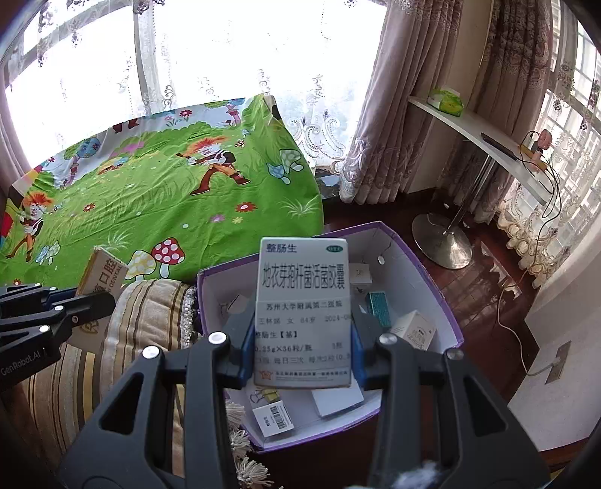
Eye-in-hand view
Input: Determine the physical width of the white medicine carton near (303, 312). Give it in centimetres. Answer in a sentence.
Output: A gripper closing on the white medicine carton near (303, 312) needs an opening of about 4.0 centimetres.
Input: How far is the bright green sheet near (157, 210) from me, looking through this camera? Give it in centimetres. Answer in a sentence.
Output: The range from the camera to the bright green sheet near (157, 210) is 36.9 centimetres.
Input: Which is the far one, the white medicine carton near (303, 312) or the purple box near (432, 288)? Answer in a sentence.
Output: From the camera's viewpoint, the farther of the white medicine carton near (303, 312) and the purple box near (432, 288) is the purple box.
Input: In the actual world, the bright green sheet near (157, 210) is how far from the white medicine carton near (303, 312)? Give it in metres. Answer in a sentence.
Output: Taking depth into account, the bright green sheet near (157, 210) and the white medicine carton near (303, 312) are 0.396 metres apart.
